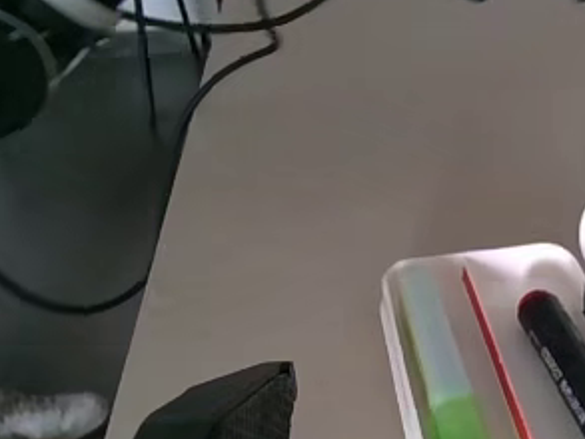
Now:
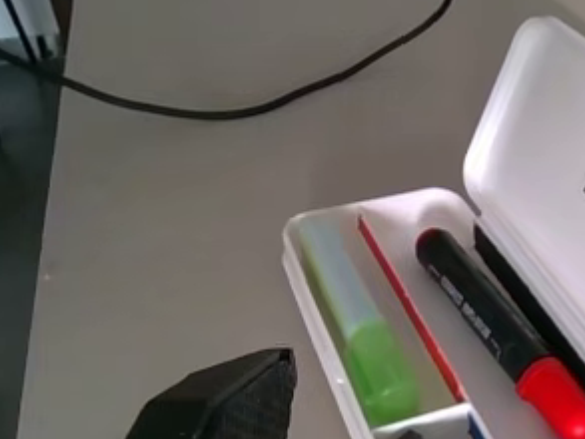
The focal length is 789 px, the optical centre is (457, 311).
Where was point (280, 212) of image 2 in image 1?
[385, 252]
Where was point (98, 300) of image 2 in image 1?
[194, 330]
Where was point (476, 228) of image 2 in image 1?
out of view
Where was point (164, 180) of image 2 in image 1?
[276, 206]
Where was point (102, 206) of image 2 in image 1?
[213, 229]
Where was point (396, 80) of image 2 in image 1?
[523, 114]
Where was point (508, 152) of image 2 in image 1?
out of view
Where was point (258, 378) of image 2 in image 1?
on the gripper
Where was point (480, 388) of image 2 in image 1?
out of view
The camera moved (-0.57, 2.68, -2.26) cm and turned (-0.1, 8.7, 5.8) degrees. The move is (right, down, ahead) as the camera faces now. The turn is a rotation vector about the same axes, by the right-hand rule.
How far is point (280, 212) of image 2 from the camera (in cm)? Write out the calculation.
Match in image 1: (385, 252)
Lens distortion: small
With the camera's turn undone = (385, 252) rotated by (0.1, -8.7, -5.8) degrees = (256, 263)
Shift in y = 263 − 212 = 51 px
Pixels from centre = 263 − 311 = -48 px
Depth = (focal length × move down − pixels from centre × move ahead) / shift = (789 × 2.68 − (-48) × (-2.26)) / 51 = (2114.52 − 108.48) / 51 = 2006.04 / 51 = 39.3 cm
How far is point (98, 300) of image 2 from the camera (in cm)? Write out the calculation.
Match in image 1: (194, 330)
Lens distortion: small
With the camera's turn undone = (194, 330) rotated by (0.1, -8.7, -5.8) degrees = (56, 364)
Shift in y = 364 − 300 = 64 px
Pixels from centre = 364 − 311 = 53 px
Depth = (focal length × move down − pixels from centre × move ahead) / shift = (789 × 2.68 − 53 × (-2.26)) / 64 = (2114.52 − (-119.78)) / 64 = 2234.3 / 64 = 34.9 cm
